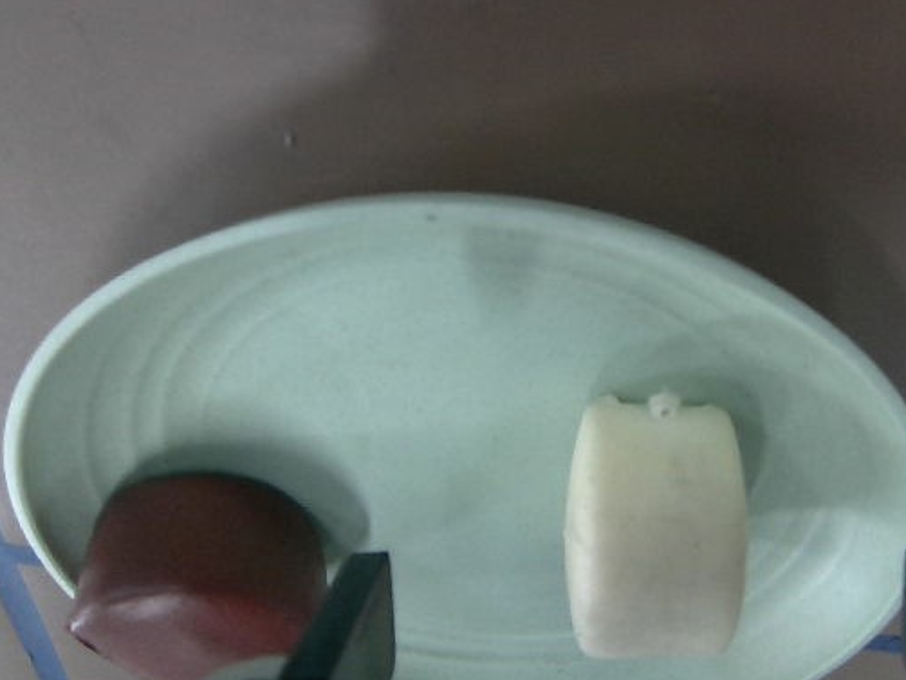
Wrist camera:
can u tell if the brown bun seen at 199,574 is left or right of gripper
left
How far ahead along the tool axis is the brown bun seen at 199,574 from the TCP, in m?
0.015 meters
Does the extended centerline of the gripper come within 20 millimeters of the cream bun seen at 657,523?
yes
